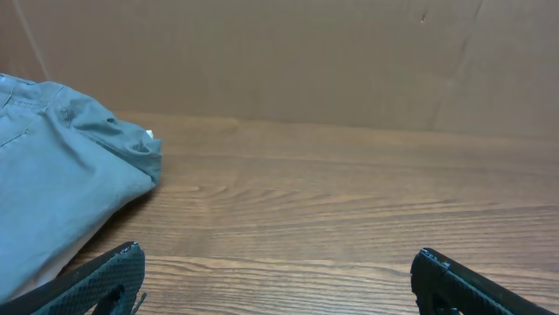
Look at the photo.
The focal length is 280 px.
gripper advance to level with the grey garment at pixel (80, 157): 7.5 in
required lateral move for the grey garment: Left
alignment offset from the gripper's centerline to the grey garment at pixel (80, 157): 8.1 in left and 2.2 in down
